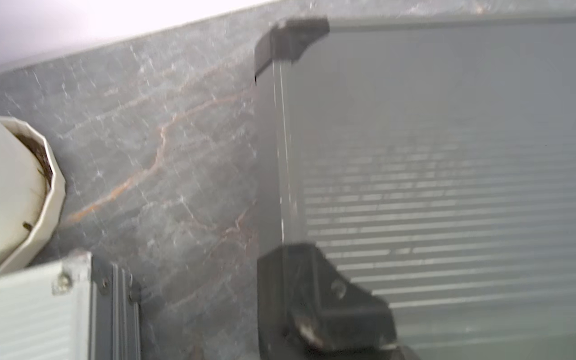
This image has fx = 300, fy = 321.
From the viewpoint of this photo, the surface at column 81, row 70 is 333 mm away.
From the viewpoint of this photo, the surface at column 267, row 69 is 183 mm away.
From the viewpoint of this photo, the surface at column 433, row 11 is 378 mm away.
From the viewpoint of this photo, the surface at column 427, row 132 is 159 mm away.
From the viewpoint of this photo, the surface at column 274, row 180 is 143 mm away.
